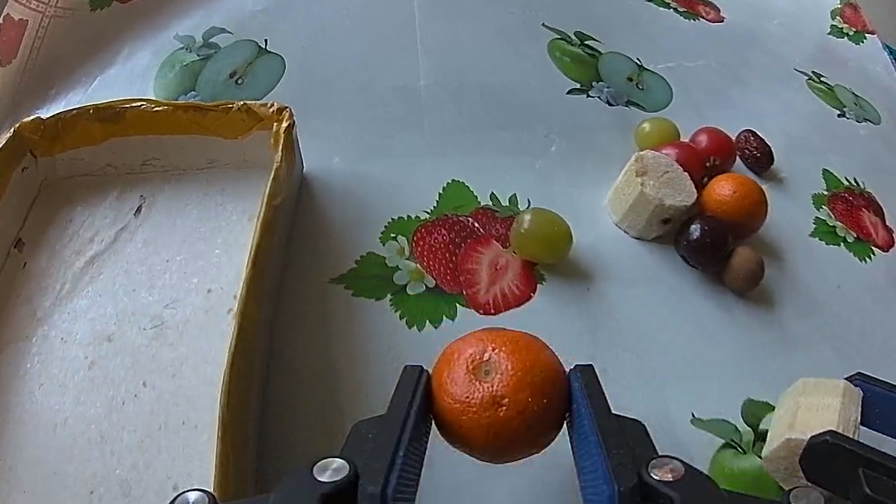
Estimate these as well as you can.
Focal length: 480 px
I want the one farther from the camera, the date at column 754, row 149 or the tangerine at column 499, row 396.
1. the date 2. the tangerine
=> 1
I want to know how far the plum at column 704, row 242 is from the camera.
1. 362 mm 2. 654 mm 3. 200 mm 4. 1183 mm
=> 3
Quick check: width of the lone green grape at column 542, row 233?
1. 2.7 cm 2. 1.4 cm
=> 1
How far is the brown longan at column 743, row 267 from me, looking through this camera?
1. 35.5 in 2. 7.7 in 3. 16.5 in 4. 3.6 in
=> 2
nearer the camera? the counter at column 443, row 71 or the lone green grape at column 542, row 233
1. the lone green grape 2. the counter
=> 1
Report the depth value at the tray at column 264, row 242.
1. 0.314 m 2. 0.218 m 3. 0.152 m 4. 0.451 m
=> 3
